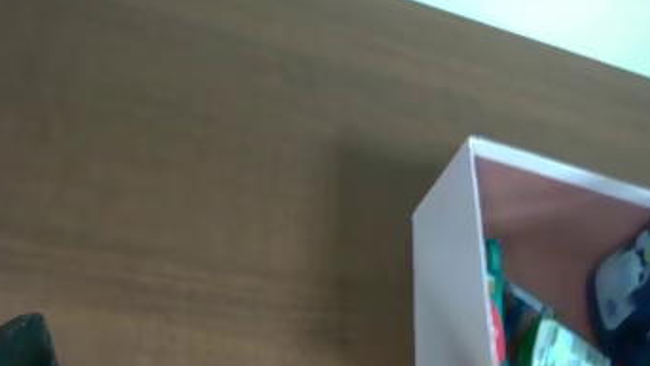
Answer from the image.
[request] what is distance between the container near (444, 287) and the surface at (433, 99)
I need it in millimeters. Return JSON.
[reply] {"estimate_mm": 240}
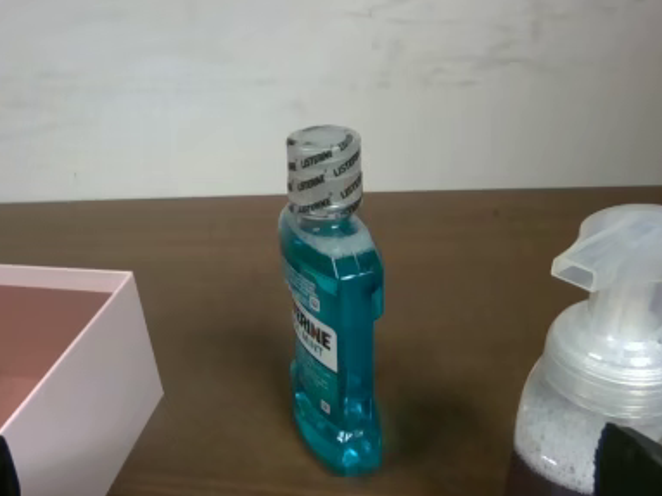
[request] what is distance between the surface at (600, 146) and the surface at (220, 424)
I need it in millimeters. Return JSON.
[reply] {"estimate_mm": 483}
